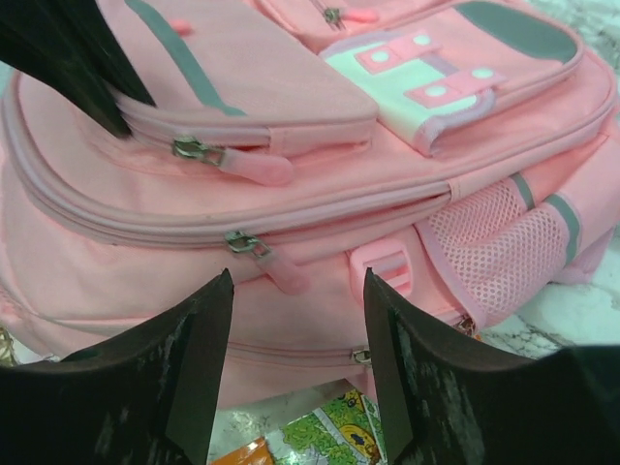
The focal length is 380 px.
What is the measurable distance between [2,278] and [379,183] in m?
0.185

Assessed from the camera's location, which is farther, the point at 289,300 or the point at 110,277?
the point at 289,300

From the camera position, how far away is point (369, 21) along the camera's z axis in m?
0.282

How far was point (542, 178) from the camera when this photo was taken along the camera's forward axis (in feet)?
0.758

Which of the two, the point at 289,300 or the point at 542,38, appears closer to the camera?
the point at 289,300

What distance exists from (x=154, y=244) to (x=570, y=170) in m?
0.248

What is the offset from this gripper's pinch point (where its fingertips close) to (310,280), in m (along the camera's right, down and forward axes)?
(0.005, 0.002, 0.031)

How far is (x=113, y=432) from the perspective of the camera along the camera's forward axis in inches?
2.46

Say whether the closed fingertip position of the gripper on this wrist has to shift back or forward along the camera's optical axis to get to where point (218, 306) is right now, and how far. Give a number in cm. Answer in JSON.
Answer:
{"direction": "back", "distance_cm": 2.2}

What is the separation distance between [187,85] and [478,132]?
6.31 inches

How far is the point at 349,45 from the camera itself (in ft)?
0.850

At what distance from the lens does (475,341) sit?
8.4cm

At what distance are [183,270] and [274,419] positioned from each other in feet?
0.436

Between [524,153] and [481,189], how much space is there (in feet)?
0.115

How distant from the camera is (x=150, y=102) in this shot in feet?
0.481

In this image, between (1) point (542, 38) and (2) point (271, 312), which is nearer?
(2) point (271, 312)

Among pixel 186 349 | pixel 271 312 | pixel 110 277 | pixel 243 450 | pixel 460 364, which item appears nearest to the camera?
pixel 460 364

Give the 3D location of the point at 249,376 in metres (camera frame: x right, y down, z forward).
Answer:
(-0.033, 0.074, 0.198)

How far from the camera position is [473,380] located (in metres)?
0.049

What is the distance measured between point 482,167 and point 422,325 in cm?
14.3

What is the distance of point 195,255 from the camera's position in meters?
0.154

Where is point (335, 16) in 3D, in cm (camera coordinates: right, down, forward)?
(1.7, -16.4, 28.5)

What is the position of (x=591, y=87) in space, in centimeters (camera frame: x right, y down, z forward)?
(18.5, -9.7, 24.9)

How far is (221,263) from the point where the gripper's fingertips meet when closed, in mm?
34

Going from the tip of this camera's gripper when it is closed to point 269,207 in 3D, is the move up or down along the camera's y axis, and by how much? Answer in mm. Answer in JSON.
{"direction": "up", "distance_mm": 31}

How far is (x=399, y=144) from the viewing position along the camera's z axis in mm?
205

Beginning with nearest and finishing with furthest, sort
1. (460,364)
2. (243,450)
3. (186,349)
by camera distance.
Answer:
1. (460,364)
2. (186,349)
3. (243,450)
